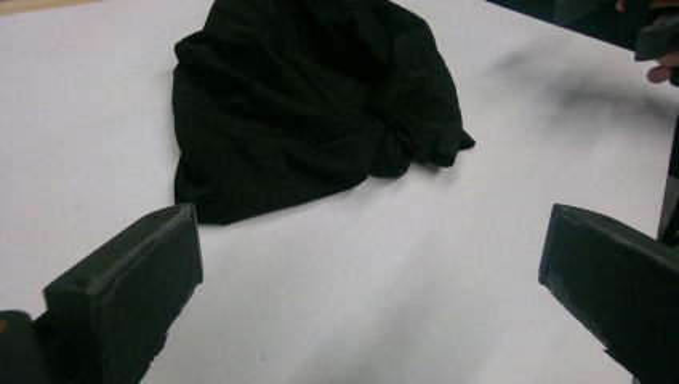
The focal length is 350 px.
Distance of the surface at 623,220 from the lens? No need to be exact. Spell it out.

Twenty-three centimetres

How much distance separates the camera from the surface at 127,191? No need to be exact. Spell it out.

Nineteen centimetres

In this photo, does the cloth @ 305,96 lie less than 40 centimetres from the point the shot was taken from? Write 1 for yes and 0 for no.

1

Quick one: depth of the surface at 24,181? No need to be exact. Spell it out.

Nineteen centimetres

